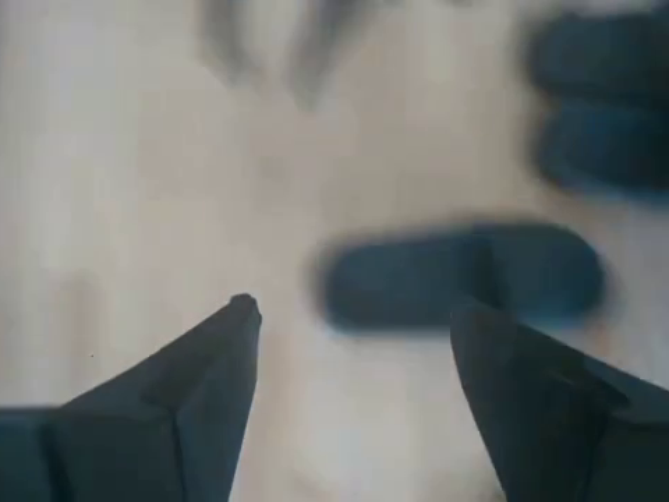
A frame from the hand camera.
Q1. Could you check which is nearer to the camera, point (618, 80) or point (226, 244)?
A1. point (226, 244)

Q2. Could you check which is nearer to the camera, point (443, 201) or point (583, 385)?
A2. point (583, 385)

Q3. From point (583, 385), how far is point (618, 80), in mm? Number only.
A3. 437

Q4. Quick one: depth of point (268, 466), in mm? Number only.
A4. 328

Q5. Point (226, 244) from point (443, 201), distance, in mm? Number only.
A5. 185

Q6. What's the distance from my viewpoint to point (74, 28), in mm? Number only.
A6. 364

Q7. Distance of point (370, 423) from the lens, in mm? Number only.
A7. 346

